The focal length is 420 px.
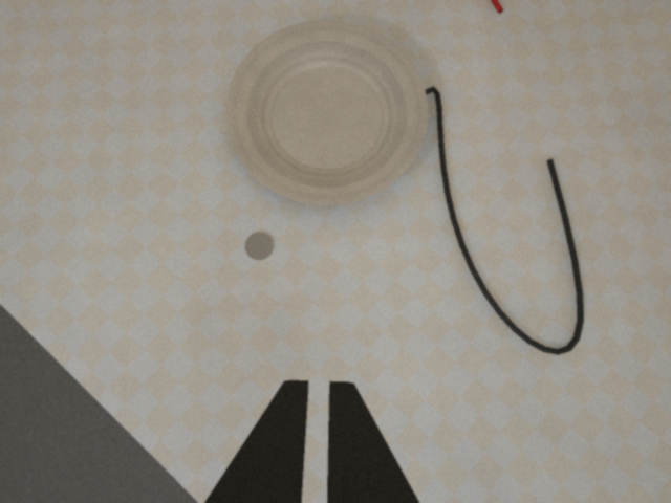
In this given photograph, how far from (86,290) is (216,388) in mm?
130

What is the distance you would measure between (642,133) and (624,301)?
14.9cm

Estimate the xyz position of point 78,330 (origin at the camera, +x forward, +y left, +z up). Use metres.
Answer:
(0.324, 0.200, -0.061)

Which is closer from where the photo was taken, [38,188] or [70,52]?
[38,188]

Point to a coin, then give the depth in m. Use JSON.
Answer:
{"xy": [259, 245], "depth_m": 0.336}

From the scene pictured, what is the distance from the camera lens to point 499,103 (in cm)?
36.5

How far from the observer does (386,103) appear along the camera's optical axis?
357 mm

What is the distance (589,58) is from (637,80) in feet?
0.151

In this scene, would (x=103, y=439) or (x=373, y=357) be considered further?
(x=103, y=439)

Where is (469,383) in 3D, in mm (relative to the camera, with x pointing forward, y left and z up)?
(319, -102, -100)

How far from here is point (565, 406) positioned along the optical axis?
316 mm

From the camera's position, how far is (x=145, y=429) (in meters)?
0.310

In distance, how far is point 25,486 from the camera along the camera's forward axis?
854 millimetres

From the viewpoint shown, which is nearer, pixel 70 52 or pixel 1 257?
pixel 1 257

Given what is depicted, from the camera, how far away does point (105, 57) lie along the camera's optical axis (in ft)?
1.216

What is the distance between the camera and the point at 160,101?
363 mm

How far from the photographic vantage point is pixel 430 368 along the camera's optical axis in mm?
321

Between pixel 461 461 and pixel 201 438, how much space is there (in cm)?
19.3
